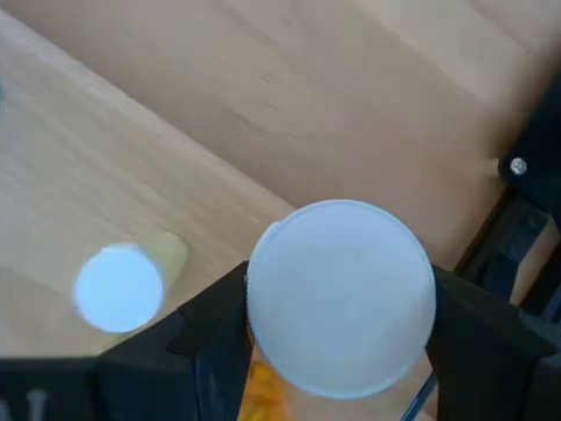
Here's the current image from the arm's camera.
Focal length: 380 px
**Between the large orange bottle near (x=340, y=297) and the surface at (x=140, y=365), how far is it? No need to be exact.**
5 cm

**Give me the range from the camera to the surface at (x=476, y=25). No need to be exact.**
23 cm

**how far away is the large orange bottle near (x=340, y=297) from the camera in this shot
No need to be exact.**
9 cm

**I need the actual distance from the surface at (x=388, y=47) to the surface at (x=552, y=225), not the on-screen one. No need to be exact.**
16 cm

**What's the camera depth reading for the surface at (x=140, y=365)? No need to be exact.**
5 cm

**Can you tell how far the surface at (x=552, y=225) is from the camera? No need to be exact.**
24 cm

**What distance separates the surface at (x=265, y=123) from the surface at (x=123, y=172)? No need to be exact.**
9 cm

